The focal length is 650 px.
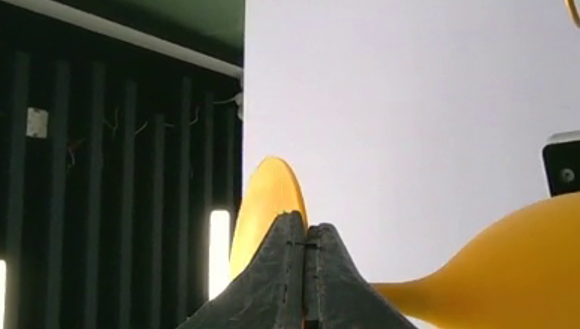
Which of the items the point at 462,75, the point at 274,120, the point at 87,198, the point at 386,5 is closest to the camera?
the point at 462,75

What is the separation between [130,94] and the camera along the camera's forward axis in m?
2.318

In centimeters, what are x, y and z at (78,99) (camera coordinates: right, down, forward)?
(-69.4, -21.6, 215.7)

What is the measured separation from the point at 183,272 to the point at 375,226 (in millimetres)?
1690

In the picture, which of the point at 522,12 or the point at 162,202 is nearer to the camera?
the point at 522,12

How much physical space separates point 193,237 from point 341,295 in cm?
250.2

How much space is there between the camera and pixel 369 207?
94.9cm

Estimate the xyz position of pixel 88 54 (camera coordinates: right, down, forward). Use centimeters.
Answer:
(-67.2, -37.0, 219.0)

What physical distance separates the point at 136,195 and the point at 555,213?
2.235 metres

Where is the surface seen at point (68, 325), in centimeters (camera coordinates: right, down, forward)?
(-71.3, 51.7, 212.4)

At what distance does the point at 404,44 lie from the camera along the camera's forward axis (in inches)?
36.94

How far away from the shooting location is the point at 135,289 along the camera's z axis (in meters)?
2.330

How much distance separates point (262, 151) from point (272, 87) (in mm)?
106

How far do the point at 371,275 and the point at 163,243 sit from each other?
161.3 cm

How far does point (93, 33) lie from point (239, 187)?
91.1cm

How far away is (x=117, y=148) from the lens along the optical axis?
7.482 ft

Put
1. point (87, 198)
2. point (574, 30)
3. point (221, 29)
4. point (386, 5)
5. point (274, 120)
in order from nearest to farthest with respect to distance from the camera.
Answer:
point (574, 30) < point (386, 5) < point (274, 120) < point (87, 198) < point (221, 29)

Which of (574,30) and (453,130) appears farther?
(453,130)

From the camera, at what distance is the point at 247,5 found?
1.091m

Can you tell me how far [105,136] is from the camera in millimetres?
2260

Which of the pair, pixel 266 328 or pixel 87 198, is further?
pixel 87 198

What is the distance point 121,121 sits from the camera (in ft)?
7.513

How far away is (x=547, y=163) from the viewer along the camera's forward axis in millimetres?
368
